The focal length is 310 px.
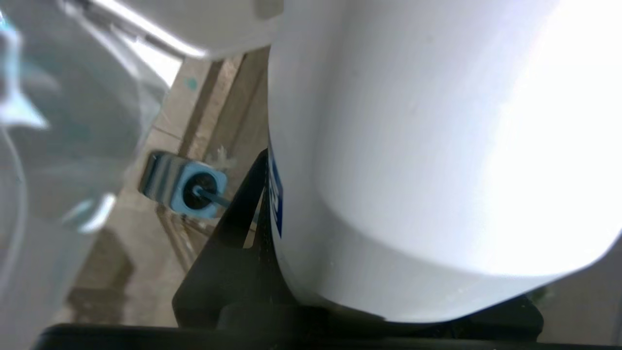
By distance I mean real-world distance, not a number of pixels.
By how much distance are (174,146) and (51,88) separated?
53.5cm

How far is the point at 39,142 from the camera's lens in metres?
0.27

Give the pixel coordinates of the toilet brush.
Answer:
(214, 197)

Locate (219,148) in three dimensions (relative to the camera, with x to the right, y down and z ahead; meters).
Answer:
(-0.255, -0.080, 0.862)

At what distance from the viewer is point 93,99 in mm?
286

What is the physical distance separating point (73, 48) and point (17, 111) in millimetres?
69

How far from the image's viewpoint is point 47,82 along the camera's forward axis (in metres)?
0.26

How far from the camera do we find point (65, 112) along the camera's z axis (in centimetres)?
27.5

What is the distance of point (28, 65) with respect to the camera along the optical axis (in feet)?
0.81

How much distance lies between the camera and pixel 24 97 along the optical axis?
251mm

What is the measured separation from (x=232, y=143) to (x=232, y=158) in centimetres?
4.3

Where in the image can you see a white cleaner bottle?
[413, 146]

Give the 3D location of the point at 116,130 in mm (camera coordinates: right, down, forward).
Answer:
(-196, -47, 311)

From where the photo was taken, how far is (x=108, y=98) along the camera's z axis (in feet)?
0.97

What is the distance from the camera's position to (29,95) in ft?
0.83
